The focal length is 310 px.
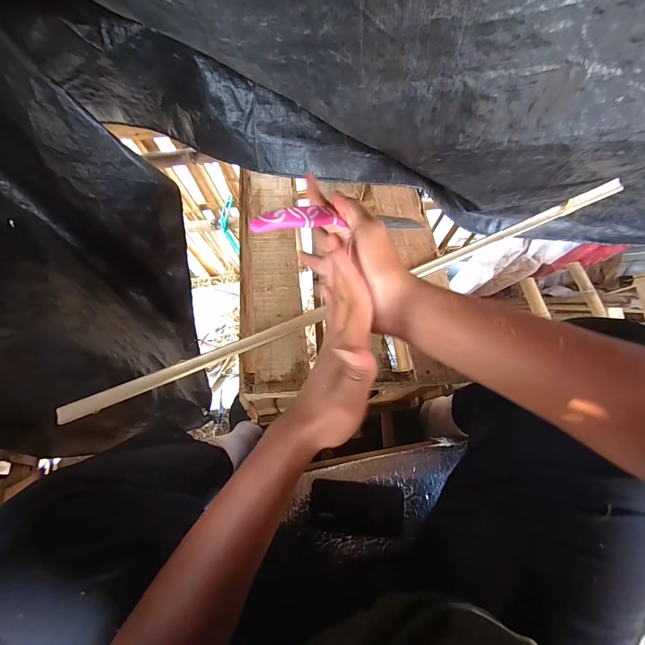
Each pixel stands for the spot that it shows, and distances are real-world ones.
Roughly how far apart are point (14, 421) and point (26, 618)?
1.302 feet

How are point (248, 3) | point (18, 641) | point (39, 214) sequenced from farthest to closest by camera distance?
point (39, 214), point (248, 3), point (18, 641)

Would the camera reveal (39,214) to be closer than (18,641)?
No

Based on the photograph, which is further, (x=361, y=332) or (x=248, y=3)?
(x=248, y=3)

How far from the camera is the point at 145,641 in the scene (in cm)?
23.8

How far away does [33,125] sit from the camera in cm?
56.3

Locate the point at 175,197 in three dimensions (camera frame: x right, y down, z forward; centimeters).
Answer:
(-35.2, -30.0, 73.7)

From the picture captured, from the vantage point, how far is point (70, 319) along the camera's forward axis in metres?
0.534

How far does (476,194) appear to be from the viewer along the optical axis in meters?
0.615

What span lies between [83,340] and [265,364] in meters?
0.366

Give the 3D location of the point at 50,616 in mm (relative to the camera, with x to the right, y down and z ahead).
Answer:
(-242, 261, 273)

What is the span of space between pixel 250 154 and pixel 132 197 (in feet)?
1.053

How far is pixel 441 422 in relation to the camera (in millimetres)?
639

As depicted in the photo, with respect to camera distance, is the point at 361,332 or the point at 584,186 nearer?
the point at 361,332

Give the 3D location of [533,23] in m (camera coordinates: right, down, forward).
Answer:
(0.241, -0.342, 0.352)

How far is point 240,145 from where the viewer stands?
54.9 cm

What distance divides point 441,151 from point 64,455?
34.86 inches

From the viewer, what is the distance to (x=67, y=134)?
0.578 m

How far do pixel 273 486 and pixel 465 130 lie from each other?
53.4cm

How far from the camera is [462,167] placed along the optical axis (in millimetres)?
534

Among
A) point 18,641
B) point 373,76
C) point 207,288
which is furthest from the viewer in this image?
point 207,288

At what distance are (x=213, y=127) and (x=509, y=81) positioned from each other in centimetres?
46.5

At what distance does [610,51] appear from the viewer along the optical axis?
0.379m
